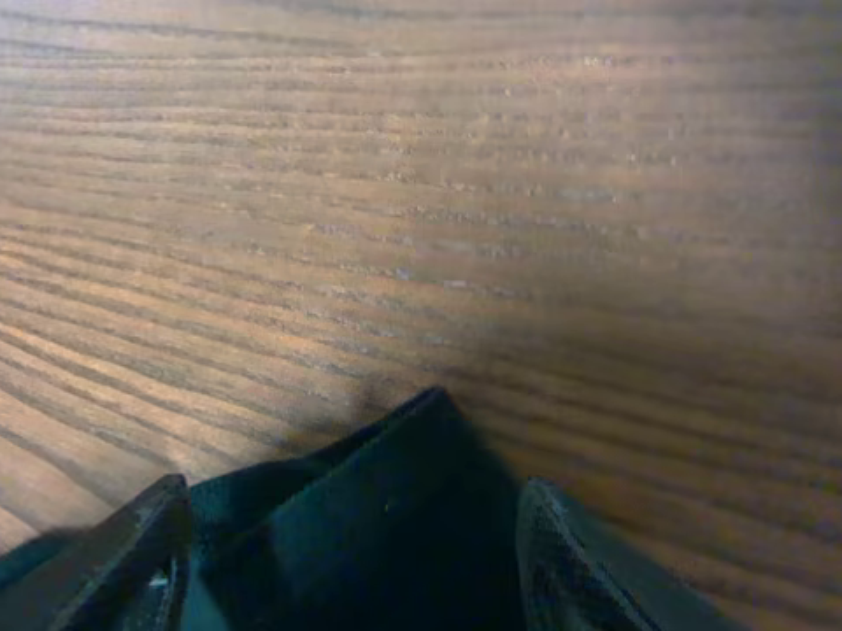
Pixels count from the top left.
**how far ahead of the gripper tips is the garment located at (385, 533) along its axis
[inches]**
0.5 inches.

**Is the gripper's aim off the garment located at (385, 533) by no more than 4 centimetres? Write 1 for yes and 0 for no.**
1

